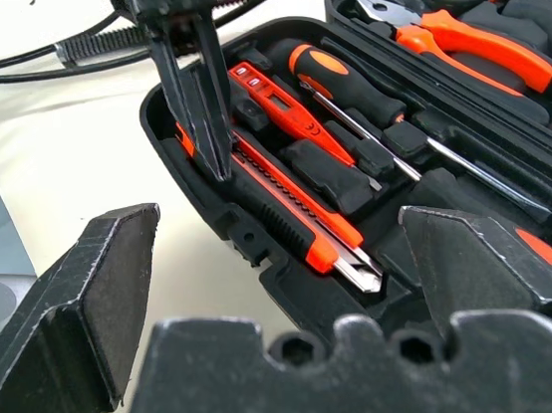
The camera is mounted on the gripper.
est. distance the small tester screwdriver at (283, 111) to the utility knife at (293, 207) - 2.6in
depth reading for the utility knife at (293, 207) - 7.4in
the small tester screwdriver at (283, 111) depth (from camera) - 8.9in
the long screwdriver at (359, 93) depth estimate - 9.0in
